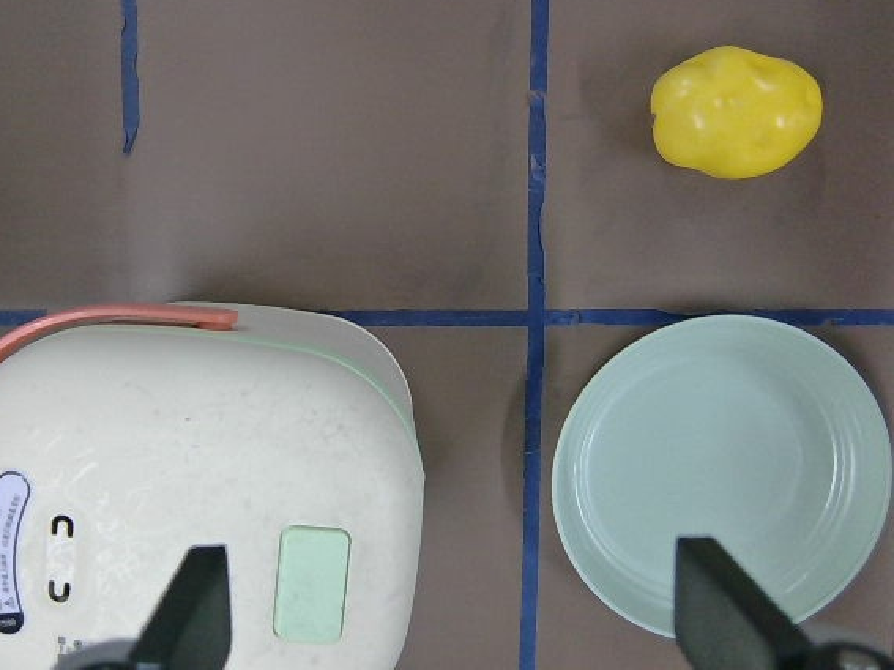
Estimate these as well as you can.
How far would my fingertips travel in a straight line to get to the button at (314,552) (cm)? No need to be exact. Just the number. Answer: 12
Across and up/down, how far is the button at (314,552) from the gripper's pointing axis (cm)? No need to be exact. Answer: left by 4 and down by 5
